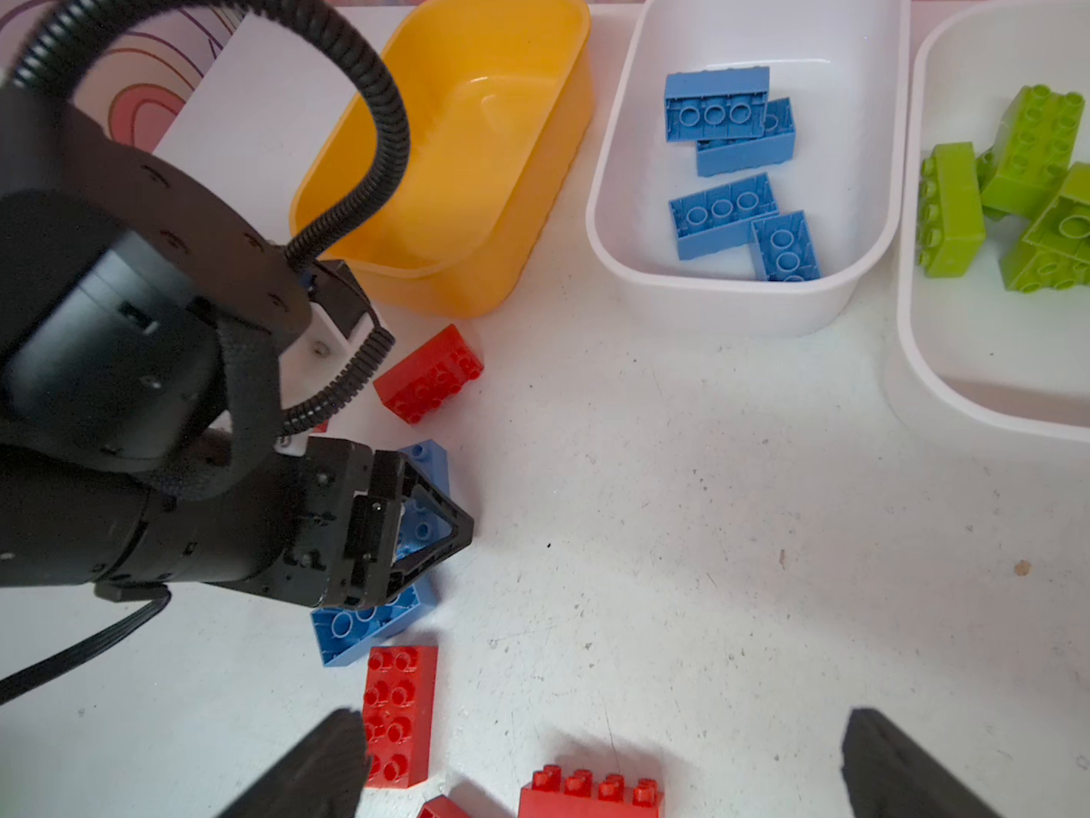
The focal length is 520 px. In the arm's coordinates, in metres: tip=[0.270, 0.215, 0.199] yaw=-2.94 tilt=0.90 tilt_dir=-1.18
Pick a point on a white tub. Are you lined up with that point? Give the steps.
White tub: at (727, 308)
Where the gripper would land if lowered straight down: (676, 700)
Gap right in the image ≈ 0.044 m
Gap up in the image ≈ 0.183 m
Image right, in the arm's axes = (cos(yaw), sin(yaw)) = (cos(-2.94), sin(-2.94)) = (-0.980, -0.200)
Image up, in the arm's axes = (-sin(yaw), cos(yaw)) = (0.200, -0.980)
Move = gap right × image right + gap up × image up = 0.044 × (-0.980, -0.200) + 0.183 × (0.200, -0.980) = (-0.007, -0.188) m
Target = tip + move = (0.270, 0.215) + (-0.007, -0.188) = (0.263, 0.027) m
Length of the move = √((-0.007)² + (-0.188)²) = 0.188 m
Lined up (within 0.02 m)? 0.188 ≥ 0.02, so no
